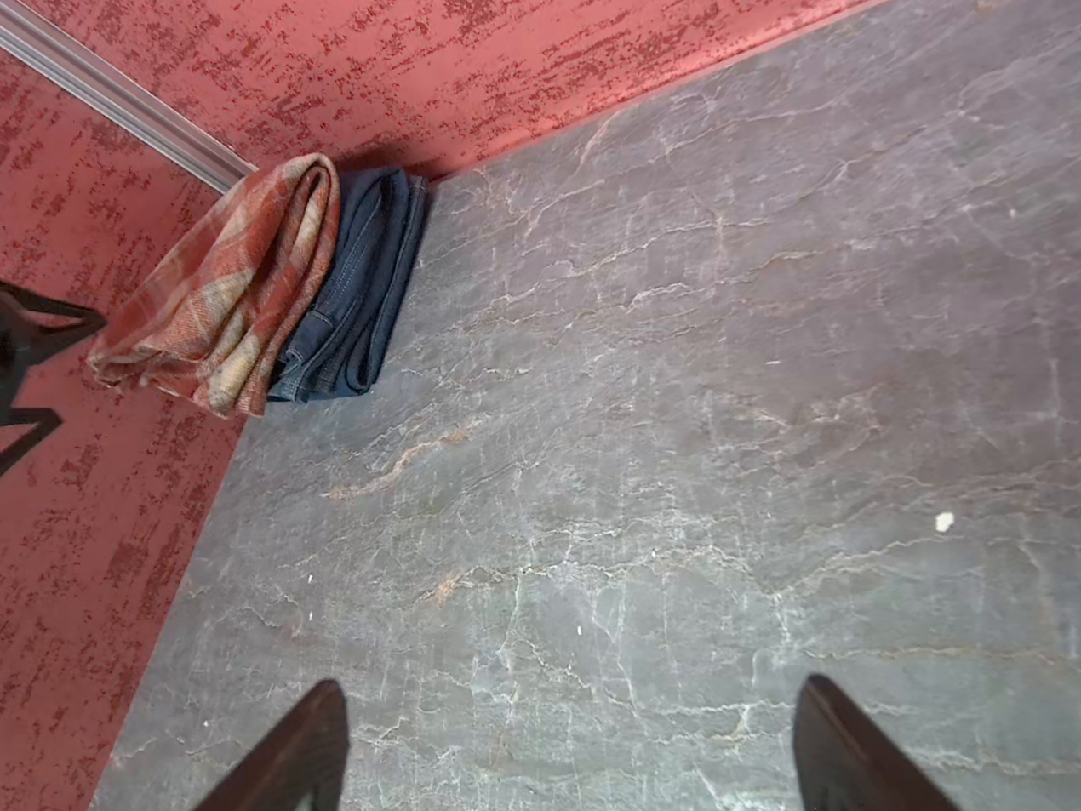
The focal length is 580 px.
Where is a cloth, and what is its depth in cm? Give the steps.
Pixel: (194, 338)
Edge pixels: (171, 393), (277, 166)
Span in the image = √((277 − 171)² + (393 − 166)²) = 251 px
Real span ≈ 20.8 cm
Distance from the camera = focal length × real span ÷ span in the image = 580 × 20.8 ÷ 251 = 48.1 cm
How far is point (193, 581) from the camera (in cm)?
57.1
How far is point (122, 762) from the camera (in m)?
0.52
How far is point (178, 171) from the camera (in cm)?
66.3
